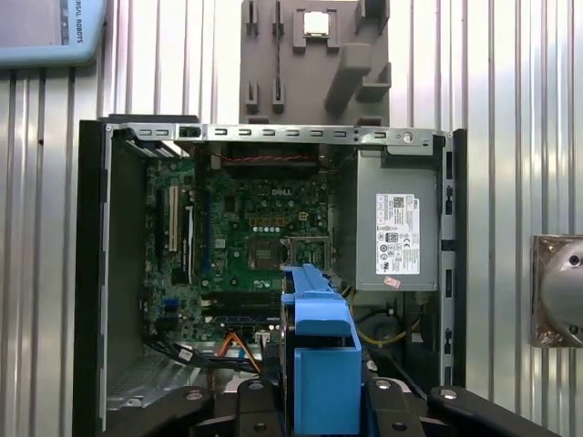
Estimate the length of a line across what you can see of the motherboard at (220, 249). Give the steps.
True span ≈ 24.7 cm
Opposite edges: (146, 248), (333, 253)
Apparent span = √((333 − 146)² + (253 − 248)²) = 187 px
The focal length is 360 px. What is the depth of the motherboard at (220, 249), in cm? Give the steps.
Distance = focal length × true span ÷ apparent span = 360 × 24.7 ÷ 187 = 47.6 cm
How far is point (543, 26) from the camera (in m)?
0.528
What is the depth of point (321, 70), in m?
0.505
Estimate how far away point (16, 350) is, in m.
0.490
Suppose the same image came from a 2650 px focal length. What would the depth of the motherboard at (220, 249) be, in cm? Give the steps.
Distance = focal length × true span ÷ apparent span = 2650 × 24.7 ÷ 187 = 350.0 cm
